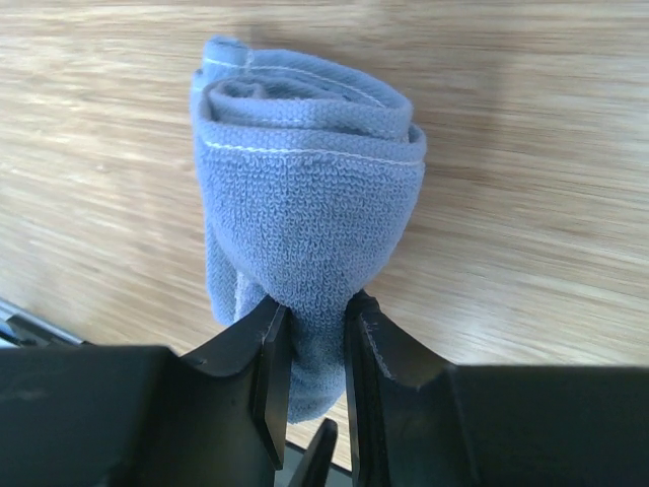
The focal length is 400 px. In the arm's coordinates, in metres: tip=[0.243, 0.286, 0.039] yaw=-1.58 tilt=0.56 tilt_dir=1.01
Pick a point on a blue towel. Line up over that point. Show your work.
Blue towel: pixel (309, 149)
Going straight down, the gripper lands at: (350, 253)
Offset right in the image ≈ 0.010 m (as if seen from straight overhead; perspective puts the point's pixel left of the landing spot)
Offset up in the image ≈ 0.064 m
Image right, in the arm's axes = (cos(yaw), sin(yaw)) = (cos(-1.58), sin(-1.58)) = (-0.009, -1.000)
Image up, in the arm's axes = (-sin(yaw), cos(yaw)) = (1.000, -0.009)
Move = offset right × image right + offset up × image up = 0.010 × (-0.009, -1.000) + 0.064 × (1.000, -0.009) = (0.064, -0.011) m
Target = tip + move = (0.243, 0.286) + (0.064, -0.011) = (0.307, 0.275) m
Distance to move = √(0.064² + (-0.011)²) = 0.065 m
Lined up to begin with (within 0.02 m)? 0.065 ≥ 0.02, so no
